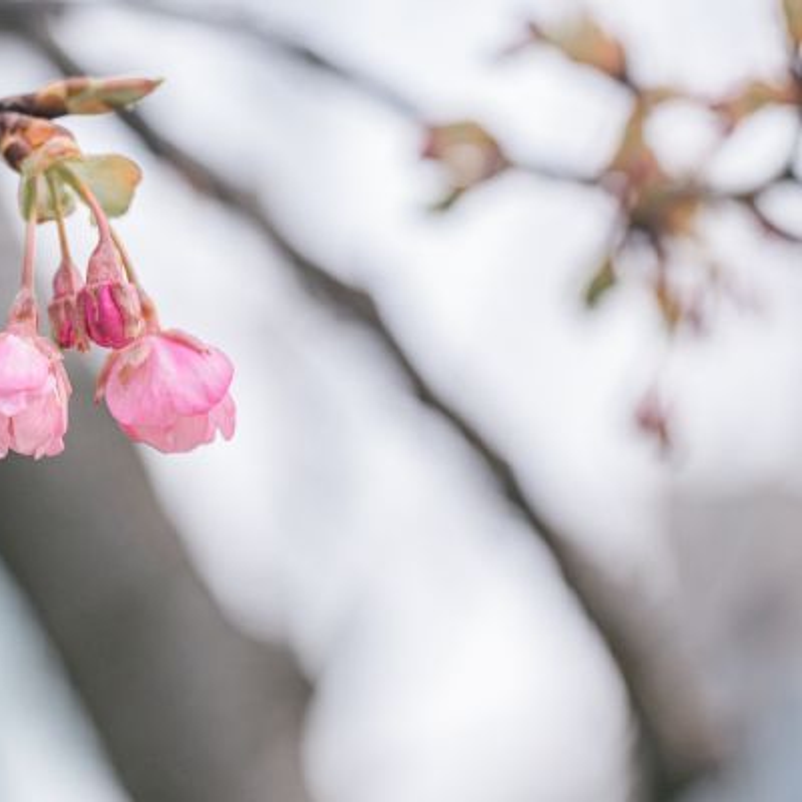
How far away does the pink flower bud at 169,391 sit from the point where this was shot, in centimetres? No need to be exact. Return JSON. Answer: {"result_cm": 31}
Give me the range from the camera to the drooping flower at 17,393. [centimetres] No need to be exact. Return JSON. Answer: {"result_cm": 31}
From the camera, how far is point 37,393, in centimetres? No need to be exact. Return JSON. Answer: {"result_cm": 31}
